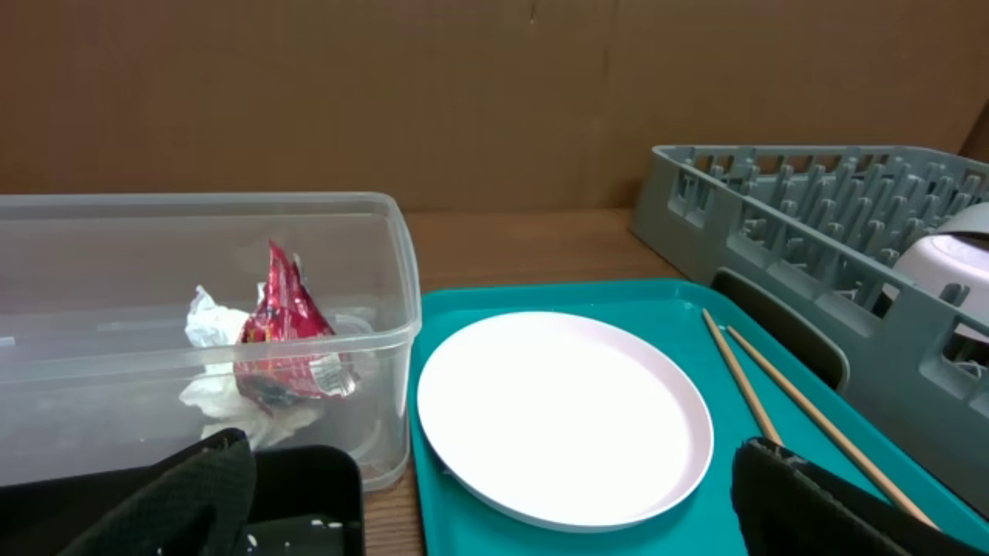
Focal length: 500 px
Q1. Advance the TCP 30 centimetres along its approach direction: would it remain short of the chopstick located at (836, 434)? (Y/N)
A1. N

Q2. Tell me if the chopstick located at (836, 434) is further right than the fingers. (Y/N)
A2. Y

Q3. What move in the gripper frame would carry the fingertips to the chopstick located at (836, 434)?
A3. 23.1 centimetres to the right, 17.0 centimetres down and 18.6 centimetres forward

